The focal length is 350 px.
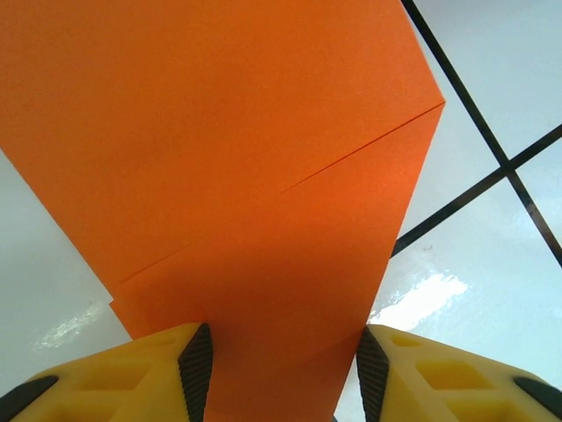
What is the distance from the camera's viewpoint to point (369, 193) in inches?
3.76

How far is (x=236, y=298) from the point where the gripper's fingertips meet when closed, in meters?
0.017

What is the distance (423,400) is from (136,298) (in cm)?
7.7

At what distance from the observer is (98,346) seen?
10.7cm

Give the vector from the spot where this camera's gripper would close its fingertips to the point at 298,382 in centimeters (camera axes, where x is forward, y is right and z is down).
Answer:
(1.1, 0.4, 1.7)

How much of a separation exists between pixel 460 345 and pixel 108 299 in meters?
0.118

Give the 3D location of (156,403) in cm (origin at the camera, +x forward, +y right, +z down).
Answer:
(5.8, -2.1, 3.2)

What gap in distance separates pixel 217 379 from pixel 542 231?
0.402 feet

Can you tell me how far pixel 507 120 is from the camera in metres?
0.122

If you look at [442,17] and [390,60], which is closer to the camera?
[390,60]

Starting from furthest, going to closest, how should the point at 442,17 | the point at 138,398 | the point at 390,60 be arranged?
1. the point at 442,17
2. the point at 390,60
3. the point at 138,398

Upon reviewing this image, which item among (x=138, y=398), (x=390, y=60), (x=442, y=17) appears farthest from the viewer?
(x=442, y=17)

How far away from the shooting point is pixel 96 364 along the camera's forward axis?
2.69 inches

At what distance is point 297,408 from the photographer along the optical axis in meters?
0.107

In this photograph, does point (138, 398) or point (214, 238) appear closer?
point (138, 398)

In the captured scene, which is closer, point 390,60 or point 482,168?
point 390,60

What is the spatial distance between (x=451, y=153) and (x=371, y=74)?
0.047 meters

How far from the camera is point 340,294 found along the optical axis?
9.9cm

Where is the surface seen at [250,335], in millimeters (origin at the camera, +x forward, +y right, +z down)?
(100, -8, 35)

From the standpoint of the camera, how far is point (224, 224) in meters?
0.093

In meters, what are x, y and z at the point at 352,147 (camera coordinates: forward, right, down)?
(0.095, 0.020, -0.018)

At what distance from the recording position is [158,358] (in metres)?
0.071

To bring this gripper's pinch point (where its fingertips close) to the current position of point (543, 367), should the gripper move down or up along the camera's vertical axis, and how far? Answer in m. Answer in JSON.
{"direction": "down", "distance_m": 0.021}

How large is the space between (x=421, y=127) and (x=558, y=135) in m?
0.069

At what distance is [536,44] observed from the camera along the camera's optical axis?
123 mm

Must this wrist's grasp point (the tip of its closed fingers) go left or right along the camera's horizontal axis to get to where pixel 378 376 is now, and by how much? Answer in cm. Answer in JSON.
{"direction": "right", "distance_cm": 2.0}
